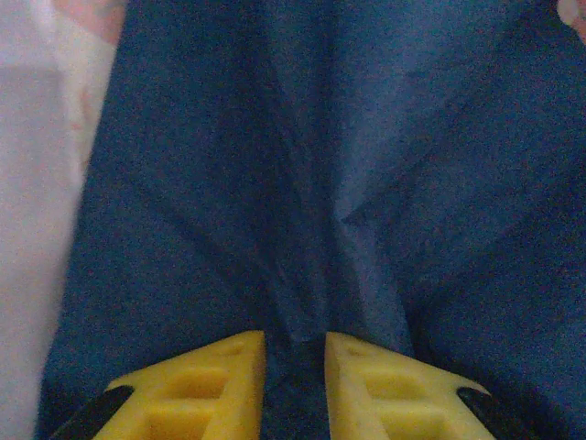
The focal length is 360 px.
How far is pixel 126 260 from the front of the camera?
8.0cm

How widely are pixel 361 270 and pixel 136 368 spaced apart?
0.181 ft

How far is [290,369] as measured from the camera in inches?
3.49

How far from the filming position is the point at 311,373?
8.8 centimetres

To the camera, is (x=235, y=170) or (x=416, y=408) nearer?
(x=416, y=408)

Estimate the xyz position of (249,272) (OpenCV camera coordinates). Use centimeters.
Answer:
(-1.0, 1.3, 8.7)

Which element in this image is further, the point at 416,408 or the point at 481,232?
the point at 481,232

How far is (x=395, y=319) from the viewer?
8.3 cm

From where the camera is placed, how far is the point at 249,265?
0.087 metres

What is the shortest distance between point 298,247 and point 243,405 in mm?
38

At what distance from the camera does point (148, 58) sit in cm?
7.9

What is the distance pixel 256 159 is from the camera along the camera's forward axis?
8.6cm

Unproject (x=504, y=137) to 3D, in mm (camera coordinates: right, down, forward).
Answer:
(50, -19, 83)

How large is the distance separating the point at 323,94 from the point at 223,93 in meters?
0.023

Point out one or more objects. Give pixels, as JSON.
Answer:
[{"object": "blue sheet", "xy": [301, 166]}]

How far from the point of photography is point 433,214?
0.085 meters

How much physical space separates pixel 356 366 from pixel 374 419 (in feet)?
0.055
